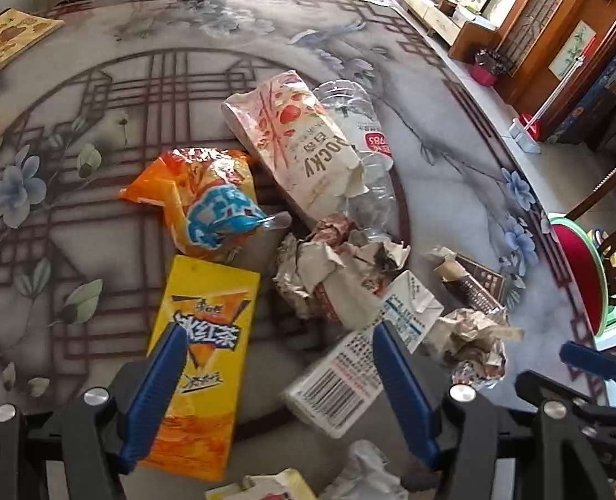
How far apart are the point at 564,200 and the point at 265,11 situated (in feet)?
7.299

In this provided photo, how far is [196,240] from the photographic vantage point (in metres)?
0.199

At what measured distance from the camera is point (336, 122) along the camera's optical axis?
0.272m

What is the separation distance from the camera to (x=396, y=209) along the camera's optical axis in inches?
12.29

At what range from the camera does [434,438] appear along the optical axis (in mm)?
68

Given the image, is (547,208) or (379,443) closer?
(379,443)

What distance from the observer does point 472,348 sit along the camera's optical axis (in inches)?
8.22

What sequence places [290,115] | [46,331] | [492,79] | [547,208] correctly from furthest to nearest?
[492,79], [547,208], [290,115], [46,331]

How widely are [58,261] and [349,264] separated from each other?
0.215 m

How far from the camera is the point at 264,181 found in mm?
290

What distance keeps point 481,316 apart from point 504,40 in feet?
9.239

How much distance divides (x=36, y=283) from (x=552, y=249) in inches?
21.38

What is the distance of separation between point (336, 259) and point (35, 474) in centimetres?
16.9

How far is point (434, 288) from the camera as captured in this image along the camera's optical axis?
283 mm

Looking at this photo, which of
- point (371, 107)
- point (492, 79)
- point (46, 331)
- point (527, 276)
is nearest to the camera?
point (46, 331)

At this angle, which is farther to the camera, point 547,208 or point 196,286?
point 547,208

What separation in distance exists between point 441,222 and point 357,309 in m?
0.180

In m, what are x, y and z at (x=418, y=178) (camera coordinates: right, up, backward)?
(0.116, 0.074, -0.339)

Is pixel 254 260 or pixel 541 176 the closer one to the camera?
pixel 254 260

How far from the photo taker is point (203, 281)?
198mm

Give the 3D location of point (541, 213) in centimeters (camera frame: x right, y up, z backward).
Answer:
(31.5, 4.5, -37.9)

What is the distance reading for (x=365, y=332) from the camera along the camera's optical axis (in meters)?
0.192

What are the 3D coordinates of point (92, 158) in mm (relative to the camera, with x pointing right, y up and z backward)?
(-194, 82, -258)
